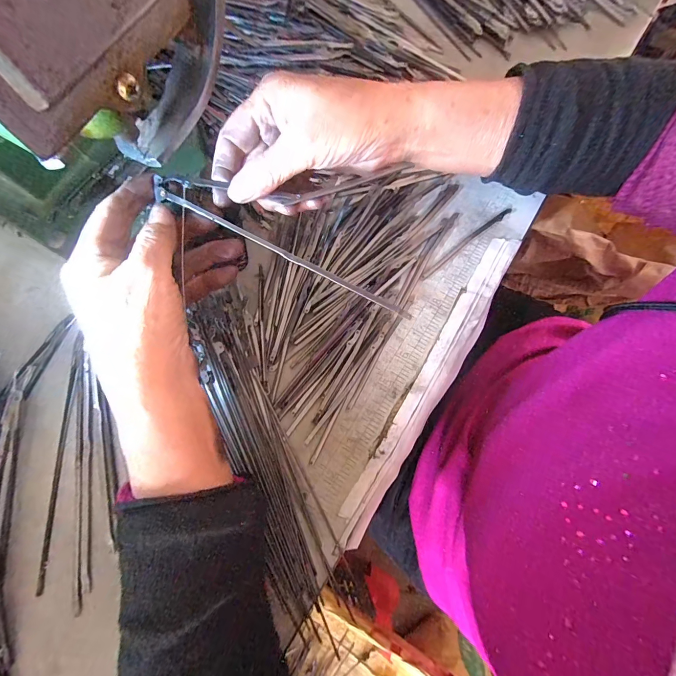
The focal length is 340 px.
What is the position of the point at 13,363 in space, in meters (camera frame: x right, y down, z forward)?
(-0.240, 0.019, 0.254)

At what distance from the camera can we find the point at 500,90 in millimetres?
220

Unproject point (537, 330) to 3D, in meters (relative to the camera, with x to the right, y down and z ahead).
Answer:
(0.210, -0.008, 0.361)

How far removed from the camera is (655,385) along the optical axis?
0.188 m

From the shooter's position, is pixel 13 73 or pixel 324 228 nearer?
pixel 13 73

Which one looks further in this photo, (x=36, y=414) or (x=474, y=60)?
(x=474, y=60)

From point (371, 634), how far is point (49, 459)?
14.73 inches

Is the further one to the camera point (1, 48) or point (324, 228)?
point (324, 228)

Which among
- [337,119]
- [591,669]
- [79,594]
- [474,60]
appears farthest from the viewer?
[474,60]

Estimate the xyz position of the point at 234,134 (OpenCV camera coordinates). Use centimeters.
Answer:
(-6.3, -12.4, 21.0)

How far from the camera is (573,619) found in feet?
0.497

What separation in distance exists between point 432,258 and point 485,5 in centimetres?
26.1

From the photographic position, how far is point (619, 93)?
0.222m

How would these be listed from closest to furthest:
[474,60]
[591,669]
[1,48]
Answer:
[1,48] → [591,669] → [474,60]

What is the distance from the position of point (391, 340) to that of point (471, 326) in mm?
62

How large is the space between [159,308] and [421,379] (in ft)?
0.579

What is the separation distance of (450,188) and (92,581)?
39.3 cm

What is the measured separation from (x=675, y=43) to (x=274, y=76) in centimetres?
164.0

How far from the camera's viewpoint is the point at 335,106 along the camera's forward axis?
0.192 m

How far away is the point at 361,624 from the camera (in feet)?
1.278

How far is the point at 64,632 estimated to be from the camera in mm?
223

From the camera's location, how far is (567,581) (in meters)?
0.165

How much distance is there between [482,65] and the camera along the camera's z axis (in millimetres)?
322
